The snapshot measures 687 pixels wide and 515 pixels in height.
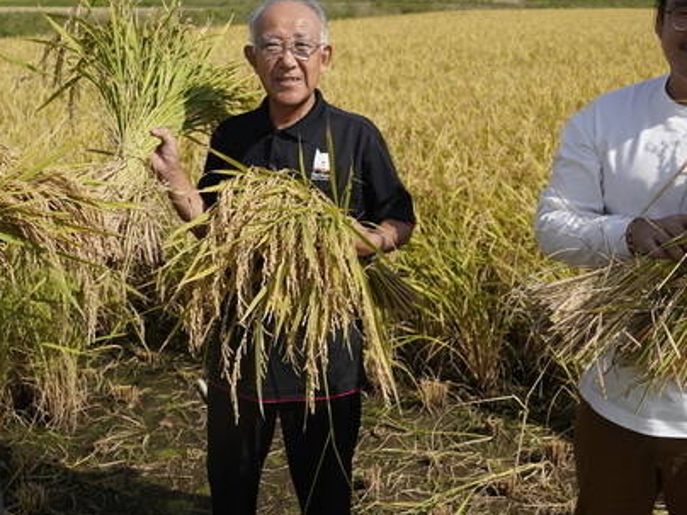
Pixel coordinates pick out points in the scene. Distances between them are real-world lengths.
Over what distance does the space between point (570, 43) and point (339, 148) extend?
15762 mm

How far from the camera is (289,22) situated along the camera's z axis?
2.04 meters

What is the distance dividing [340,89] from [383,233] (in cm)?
736

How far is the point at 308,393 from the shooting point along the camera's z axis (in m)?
1.95

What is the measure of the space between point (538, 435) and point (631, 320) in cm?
159

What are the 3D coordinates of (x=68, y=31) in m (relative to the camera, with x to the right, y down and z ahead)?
(-0.87, -0.72, 2.59)

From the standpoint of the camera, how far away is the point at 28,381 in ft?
11.4

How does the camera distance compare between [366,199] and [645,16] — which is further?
[645,16]

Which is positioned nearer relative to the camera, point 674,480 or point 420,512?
point 674,480

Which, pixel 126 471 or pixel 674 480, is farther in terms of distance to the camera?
pixel 126 471

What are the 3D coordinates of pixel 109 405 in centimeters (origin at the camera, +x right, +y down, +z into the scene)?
(-101, 64, 368)

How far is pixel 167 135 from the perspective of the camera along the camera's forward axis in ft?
7.54

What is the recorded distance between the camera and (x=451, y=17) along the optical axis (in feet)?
86.7

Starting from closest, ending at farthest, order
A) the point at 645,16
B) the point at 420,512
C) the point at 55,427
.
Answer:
the point at 420,512 < the point at 55,427 < the point at 645,16

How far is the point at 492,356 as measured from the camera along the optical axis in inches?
141

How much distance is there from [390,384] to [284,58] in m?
0.89

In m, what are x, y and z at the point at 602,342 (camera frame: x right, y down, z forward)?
(0.57, 0.18, 1.84)

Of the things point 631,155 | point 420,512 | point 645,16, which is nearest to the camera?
point 631,155

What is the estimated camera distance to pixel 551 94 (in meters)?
8.83

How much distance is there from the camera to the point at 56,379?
3.43 meters

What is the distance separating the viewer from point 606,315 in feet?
6.10

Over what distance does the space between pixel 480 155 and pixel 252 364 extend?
128 inches

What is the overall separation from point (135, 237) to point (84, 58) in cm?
69
